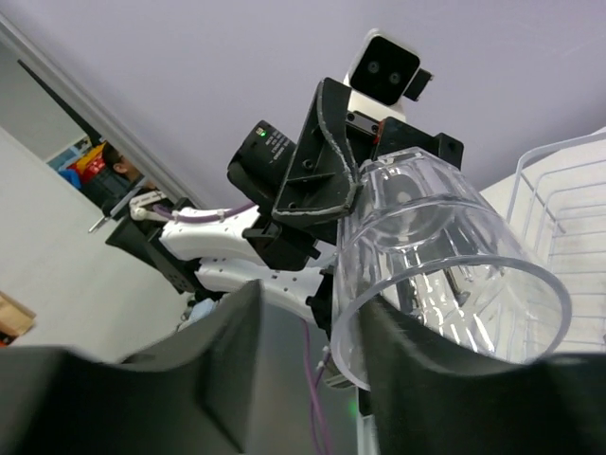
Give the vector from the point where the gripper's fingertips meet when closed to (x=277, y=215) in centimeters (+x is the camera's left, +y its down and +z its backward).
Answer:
(1.8, -2.9, -7.8)

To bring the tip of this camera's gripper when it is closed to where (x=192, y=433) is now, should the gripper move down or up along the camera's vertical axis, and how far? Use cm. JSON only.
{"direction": "down", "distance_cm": 1.7}

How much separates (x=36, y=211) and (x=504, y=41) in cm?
260.8

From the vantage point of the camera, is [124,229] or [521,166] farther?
[124,229]

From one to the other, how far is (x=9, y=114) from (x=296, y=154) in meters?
3.157

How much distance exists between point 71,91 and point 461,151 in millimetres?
676

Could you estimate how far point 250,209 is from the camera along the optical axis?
438 mm

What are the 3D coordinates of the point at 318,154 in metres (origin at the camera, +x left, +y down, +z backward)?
(-0.005, -0.049, -0.235)

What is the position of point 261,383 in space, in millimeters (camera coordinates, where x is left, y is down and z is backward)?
(88, 271, -671)

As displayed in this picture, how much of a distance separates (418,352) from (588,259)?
1.582ft

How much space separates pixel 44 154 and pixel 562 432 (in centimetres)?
320.0

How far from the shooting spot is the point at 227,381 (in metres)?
0.090

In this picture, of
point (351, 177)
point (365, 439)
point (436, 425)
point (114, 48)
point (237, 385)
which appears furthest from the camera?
point (114, 48)

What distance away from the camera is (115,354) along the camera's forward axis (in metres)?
2.156

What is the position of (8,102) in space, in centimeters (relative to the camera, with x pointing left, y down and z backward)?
(209.1, -90.5, -255.2)

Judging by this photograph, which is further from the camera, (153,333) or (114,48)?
(153,333)

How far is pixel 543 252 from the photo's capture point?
0.489 meters

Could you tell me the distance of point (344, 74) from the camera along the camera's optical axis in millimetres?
596

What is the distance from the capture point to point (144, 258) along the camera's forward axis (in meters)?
1.866

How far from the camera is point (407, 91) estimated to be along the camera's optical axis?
0.280 m

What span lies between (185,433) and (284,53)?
0.615 metres

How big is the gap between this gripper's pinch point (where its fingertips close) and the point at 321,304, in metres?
0.316

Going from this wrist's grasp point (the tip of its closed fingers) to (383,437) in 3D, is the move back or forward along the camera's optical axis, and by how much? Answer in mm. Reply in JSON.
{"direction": "back", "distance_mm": 52}

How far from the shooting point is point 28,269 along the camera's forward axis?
80.25 inches

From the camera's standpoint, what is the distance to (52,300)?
6.725 feet

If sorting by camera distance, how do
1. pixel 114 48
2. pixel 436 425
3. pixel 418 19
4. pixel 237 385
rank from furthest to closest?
1. pixel 114 48
2. pixel 418 19
3. pixel 237 385
4. pixel 436 425

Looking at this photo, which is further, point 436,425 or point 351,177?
point 351,177
